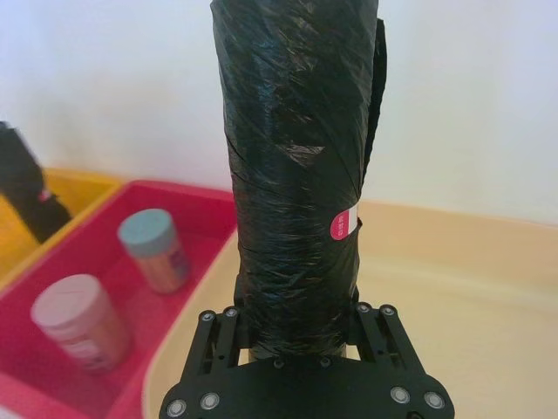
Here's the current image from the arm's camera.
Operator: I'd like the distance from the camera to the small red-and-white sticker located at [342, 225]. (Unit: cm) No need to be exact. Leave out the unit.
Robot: 12
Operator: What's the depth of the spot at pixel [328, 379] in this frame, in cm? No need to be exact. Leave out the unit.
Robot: 11
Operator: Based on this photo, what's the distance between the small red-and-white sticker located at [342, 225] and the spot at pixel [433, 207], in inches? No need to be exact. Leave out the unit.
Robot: 10
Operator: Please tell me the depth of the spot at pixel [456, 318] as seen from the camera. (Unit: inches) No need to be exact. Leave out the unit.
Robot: 12
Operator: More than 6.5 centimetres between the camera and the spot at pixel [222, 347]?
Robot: Yes
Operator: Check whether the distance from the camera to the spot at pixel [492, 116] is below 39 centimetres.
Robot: Yes
